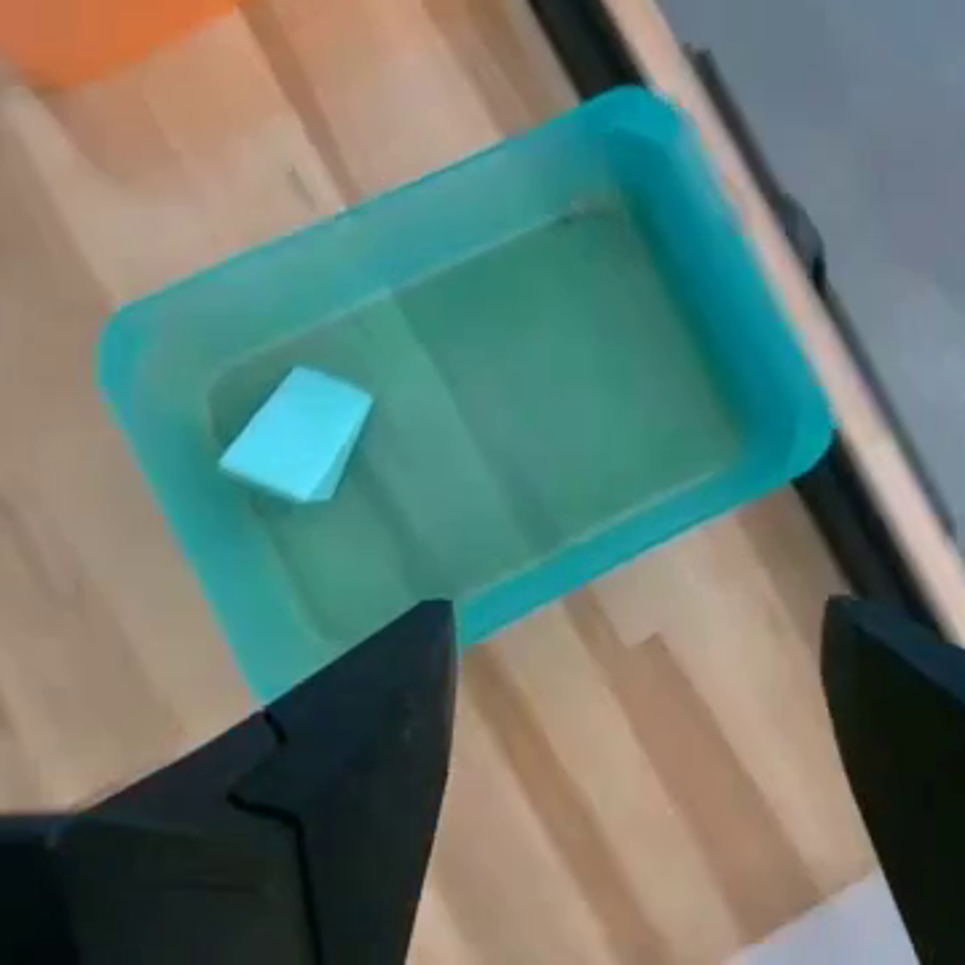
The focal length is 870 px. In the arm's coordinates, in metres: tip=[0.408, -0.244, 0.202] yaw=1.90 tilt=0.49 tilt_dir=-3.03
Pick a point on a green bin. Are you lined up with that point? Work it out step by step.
Green bin: at (725, 226)
Going straight down, the gripper lands at: (533, 602)
Error right in the picture ≈ 0.055 m
Error up in the picture ≈ 0.118 m
Picture right, in the arm's axes = (cos(yaw), sin(yaw)) = (cos(1.90), sin(1.90)) = (-0.323, 0.946)
Picture up, in the arm's axes = (-sin(yaw), cos(yaw)) = (-0.946, -0.323)
Move = error right × picture right + error up × picture up = 0.055 × (-0.323, 0.946) + 0.118 × (-0.946, -0.323) = (-0.129, 0.014) m
Goal = tip + move = (0.408, -0.244) + (-0.129, 0.014) = (0.279, -0.230) m
Distance to move = √((-0.129)² + 0.014²) = 0.130 m
Lined up (within 0.02 m)? 0.130 ≥ 0.02, so no
